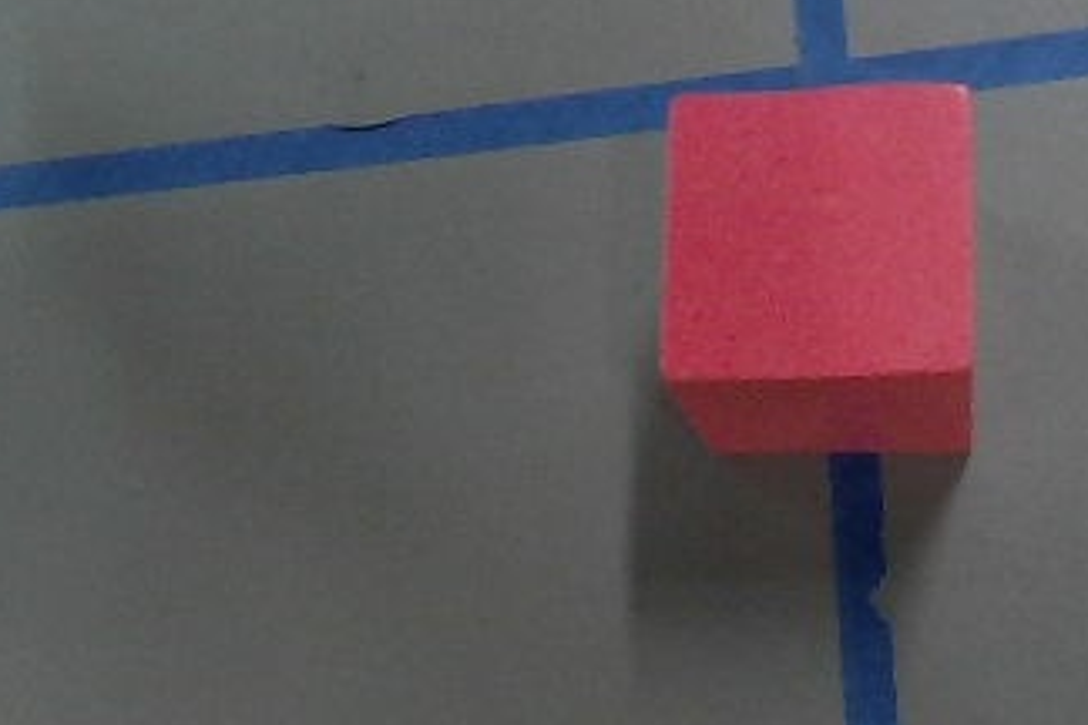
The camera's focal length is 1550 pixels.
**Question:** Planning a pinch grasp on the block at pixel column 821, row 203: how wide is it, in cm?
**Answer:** 5.0

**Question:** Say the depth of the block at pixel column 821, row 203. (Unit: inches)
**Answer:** 9.9

